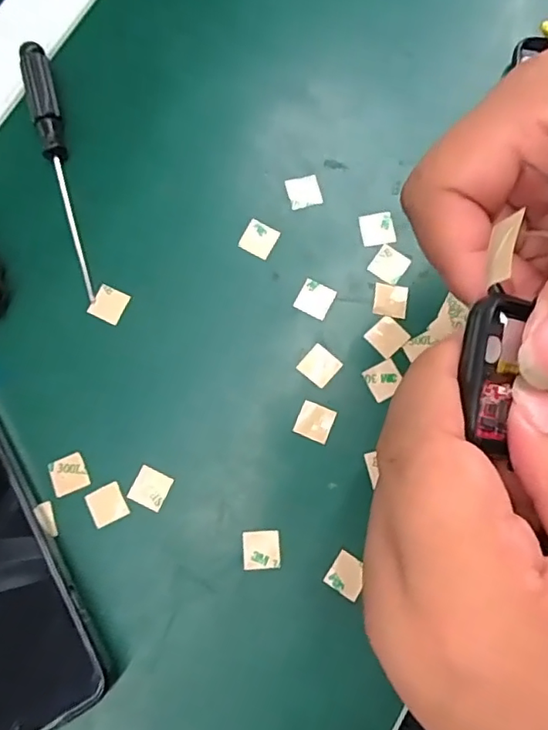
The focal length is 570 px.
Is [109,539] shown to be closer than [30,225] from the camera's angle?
Yes

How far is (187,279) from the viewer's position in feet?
0.870

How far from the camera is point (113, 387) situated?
0.256m

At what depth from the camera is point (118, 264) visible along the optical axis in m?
0.266

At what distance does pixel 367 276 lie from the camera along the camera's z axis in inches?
10.33

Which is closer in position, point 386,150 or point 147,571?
point 147,571

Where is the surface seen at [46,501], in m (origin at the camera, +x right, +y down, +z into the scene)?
(-0.099, 0.059, 0.246)

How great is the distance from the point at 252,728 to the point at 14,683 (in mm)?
95

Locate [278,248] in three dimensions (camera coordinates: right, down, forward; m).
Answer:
(0.002, -0.055, 0.266)

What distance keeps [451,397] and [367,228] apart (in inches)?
5.76

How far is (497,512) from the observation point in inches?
4.94

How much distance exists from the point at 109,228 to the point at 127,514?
13.2 cm

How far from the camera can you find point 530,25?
28.6 cm

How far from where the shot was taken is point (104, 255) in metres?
0.266

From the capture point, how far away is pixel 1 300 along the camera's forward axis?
0.259 m

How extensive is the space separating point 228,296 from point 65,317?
7.6cm

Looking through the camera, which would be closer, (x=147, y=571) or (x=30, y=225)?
(x=147, y=571)

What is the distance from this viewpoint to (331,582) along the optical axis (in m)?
0.236

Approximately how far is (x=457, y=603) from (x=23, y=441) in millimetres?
198

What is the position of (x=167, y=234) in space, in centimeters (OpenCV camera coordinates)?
(-5.1, -6.2, 26.9)

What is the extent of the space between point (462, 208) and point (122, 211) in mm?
173
